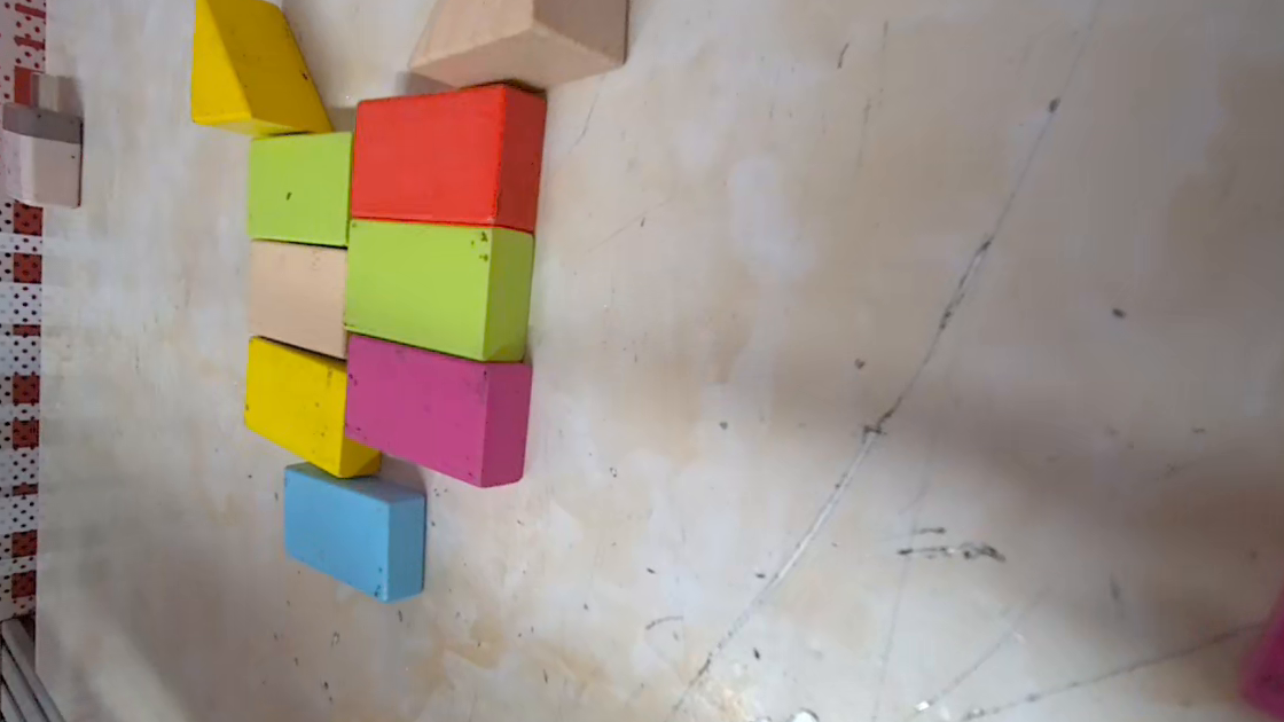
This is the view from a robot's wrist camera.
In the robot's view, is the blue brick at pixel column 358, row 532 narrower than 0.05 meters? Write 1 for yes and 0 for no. 1
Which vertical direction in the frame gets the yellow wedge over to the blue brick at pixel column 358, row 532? down
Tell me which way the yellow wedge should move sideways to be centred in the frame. right
